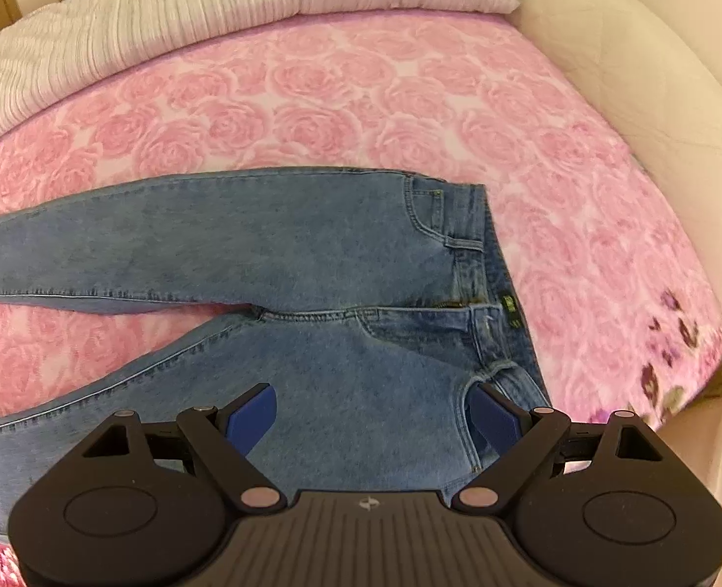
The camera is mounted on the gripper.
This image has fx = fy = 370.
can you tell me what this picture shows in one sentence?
a black gripper with blue pads on its fingers is above a pair of blue jeans laid out on a pink rose-patterned bedspread.
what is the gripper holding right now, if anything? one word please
nothing
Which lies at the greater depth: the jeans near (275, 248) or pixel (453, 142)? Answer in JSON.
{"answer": "pixel (453, 142)"}
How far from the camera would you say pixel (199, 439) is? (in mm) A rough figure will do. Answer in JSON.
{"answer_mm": 75}
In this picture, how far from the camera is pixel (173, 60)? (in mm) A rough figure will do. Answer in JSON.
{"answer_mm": 574}
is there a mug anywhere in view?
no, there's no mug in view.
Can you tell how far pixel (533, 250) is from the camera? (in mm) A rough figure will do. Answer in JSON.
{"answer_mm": 469}
